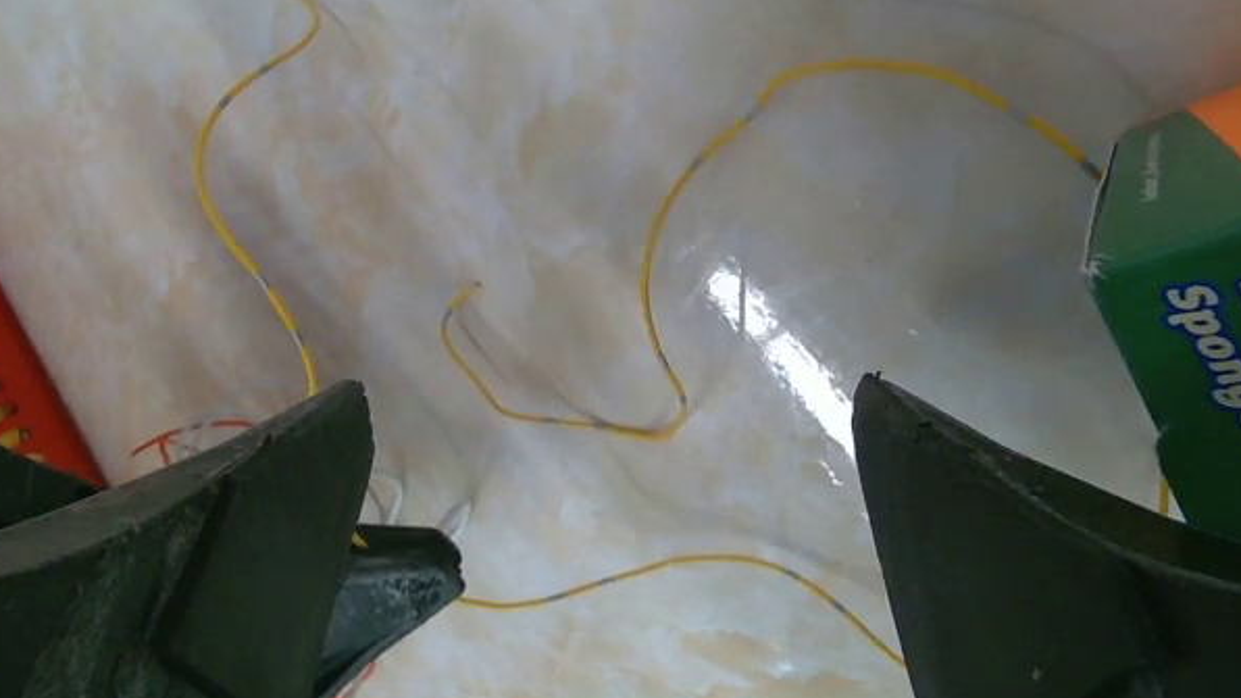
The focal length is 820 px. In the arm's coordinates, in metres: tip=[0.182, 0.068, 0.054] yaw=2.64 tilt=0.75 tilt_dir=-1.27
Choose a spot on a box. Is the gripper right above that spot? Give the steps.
Box: at (1192, 257)
Going straight down, the gripper lands at: (728, 313)
Error right in the picture ~ 0.078 m
Error up in the picture ~ 0.049 m
Picture right, in the arm's axes = (cos(yaw), sin(yaw)) = (cos(2.64), sin(2.64)) = (-0.877, 0.481)
Picture up, in the arm's axes = (-sin(yaw), cos(yaw)) = (-0.481, -0.877)
Move = error right * picture right + error up * picture up = 0.078 * (-0.877, 0.481) + 0.049 * (-0.481, -0.877) = (-0.092, -0.005) m
New position = tip + move = (0.182, 0.068) + (-0.092, -0.005) = (0.090, 0.063) m
Distance to move = sqrt((-0.092)**2 + (-0.005)**2) = 0.092 m
Lined up (within 0.02 m)? 0.092 >= 0.02, so no
